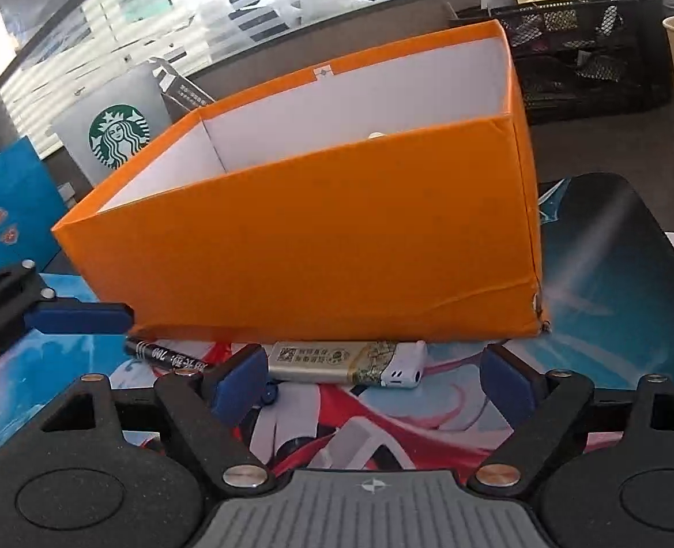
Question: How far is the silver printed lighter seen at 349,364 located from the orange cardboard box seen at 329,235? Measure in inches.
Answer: approximately 2.5 inches

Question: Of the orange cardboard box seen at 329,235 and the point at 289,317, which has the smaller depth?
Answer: the orange cardboard box seen at 329,235

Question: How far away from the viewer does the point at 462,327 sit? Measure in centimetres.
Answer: approximately 18.1 centimetres

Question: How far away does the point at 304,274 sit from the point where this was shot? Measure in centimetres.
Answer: approximately 18.6 centimetres

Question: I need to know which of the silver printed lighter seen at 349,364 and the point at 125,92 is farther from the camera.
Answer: the point at 125,92

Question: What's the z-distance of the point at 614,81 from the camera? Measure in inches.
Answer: approximately 11.4 inches

